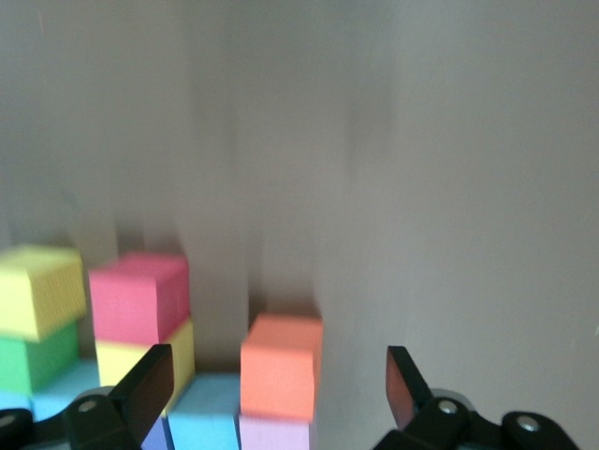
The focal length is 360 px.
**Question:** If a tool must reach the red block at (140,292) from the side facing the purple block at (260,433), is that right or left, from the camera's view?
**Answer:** Right

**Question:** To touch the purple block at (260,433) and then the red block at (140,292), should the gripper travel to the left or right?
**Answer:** Left

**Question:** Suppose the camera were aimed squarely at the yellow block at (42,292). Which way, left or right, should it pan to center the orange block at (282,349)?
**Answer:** Right

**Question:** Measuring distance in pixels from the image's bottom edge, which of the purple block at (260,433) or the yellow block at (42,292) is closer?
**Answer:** The purple block

